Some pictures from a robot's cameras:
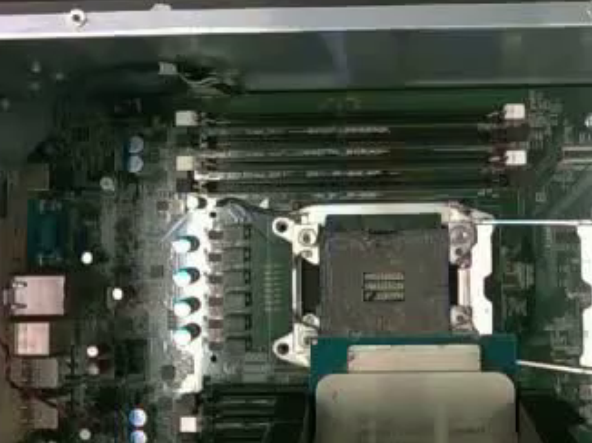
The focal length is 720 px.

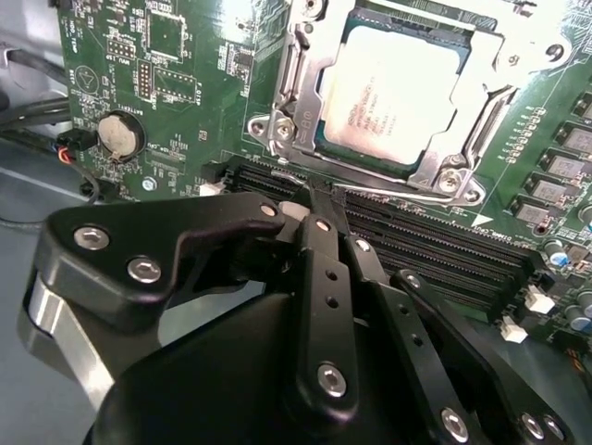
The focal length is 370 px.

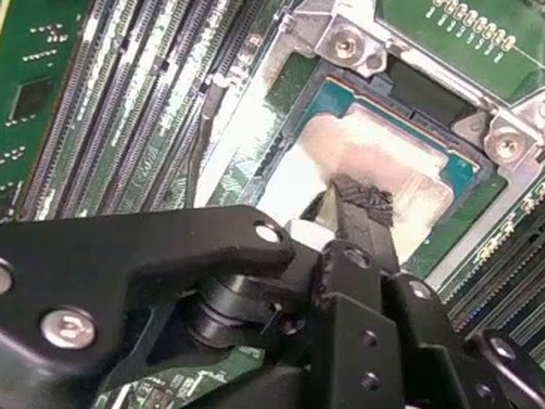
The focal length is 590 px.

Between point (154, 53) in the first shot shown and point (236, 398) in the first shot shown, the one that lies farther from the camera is point (236, 398) in the first shot shown.
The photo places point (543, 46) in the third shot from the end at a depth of 0.249 m.
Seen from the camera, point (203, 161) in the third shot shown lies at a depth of 0.160 m.
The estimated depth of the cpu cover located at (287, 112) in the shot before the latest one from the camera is 0.147 m.
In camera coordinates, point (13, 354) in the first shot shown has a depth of 0.329 m.
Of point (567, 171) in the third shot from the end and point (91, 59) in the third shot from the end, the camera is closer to point (91, 59) in the third shot from the end.
